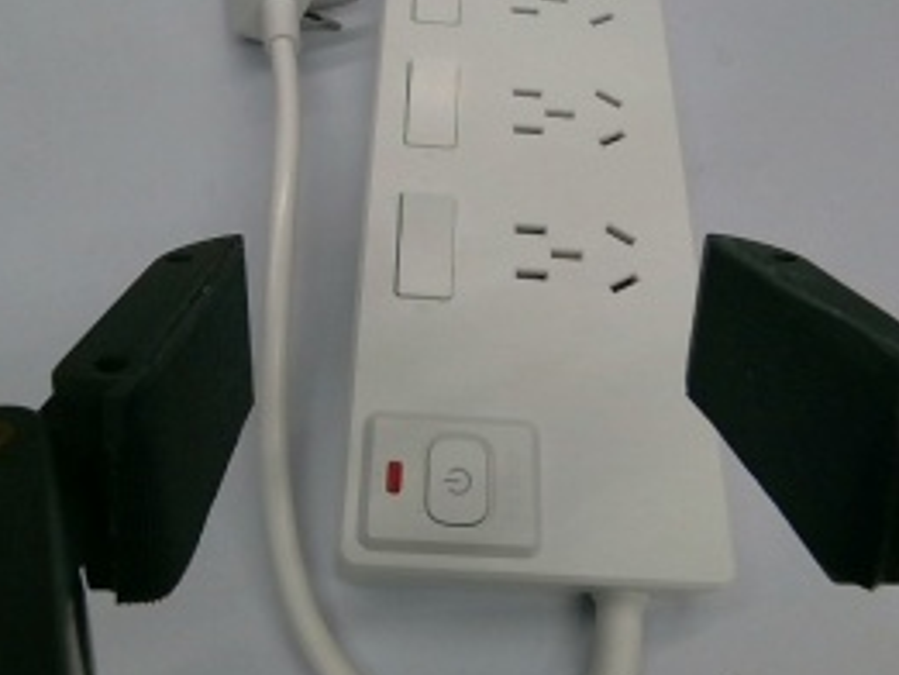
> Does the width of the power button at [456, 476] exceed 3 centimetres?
nope
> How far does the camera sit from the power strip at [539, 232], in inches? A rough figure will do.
7 inches
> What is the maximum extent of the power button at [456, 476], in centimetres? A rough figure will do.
2 centimetres
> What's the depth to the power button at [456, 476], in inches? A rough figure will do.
6 inches
